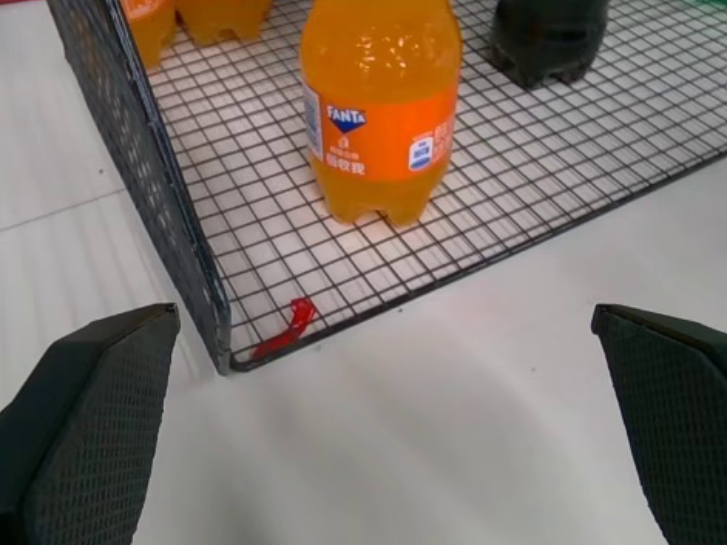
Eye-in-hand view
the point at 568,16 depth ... 0.315 m
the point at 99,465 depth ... 0.070 m
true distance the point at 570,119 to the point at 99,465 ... 0.315 m
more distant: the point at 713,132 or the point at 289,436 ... the point at 713,132
